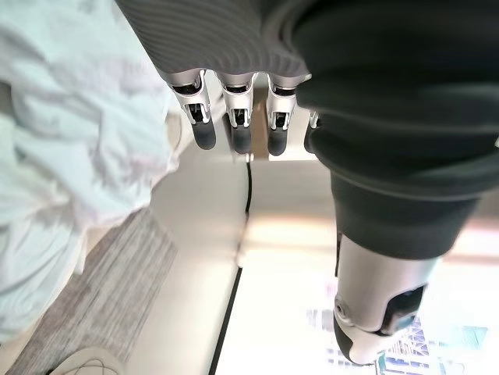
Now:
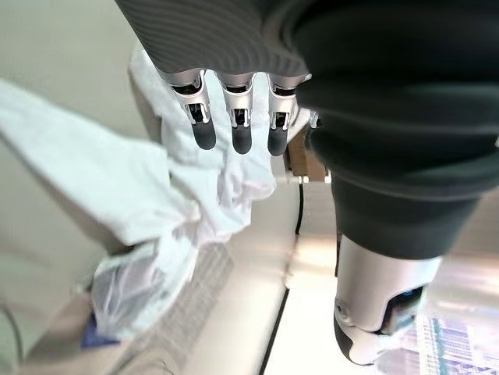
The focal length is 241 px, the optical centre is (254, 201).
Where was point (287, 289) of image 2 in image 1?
[239, 268]
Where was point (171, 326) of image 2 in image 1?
[106, 323]
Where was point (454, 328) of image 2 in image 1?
hidden
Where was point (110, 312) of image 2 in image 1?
out of view
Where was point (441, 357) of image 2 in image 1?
hidden
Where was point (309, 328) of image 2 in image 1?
[262, 301]
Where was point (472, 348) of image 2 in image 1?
hidden
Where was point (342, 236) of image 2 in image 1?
on the gripper
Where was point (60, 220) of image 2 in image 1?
out of view
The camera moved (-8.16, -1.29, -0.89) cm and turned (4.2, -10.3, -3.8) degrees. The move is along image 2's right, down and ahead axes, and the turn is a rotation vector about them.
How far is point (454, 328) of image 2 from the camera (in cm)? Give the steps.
In image 1: hidden, so can't triangulate
Depth ≈ 165.9 cm
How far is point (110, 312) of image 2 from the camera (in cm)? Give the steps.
In image 1: out of view, so can't triangulate
Depth ≈ 28.6 cm
